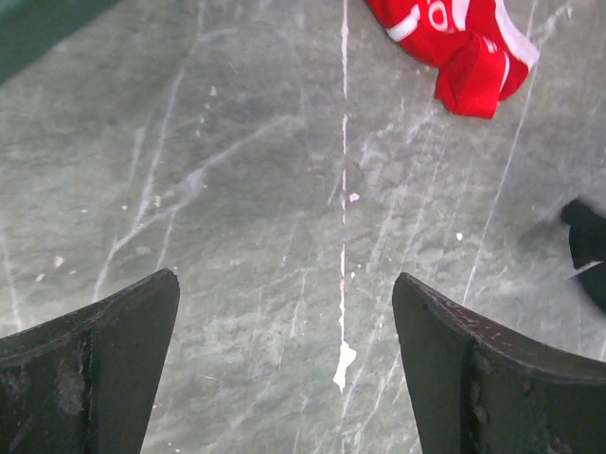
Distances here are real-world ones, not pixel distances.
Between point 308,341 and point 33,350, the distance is 9.7in.
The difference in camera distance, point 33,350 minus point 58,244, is -6.5in.
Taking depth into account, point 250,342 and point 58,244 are 5.5in apart.
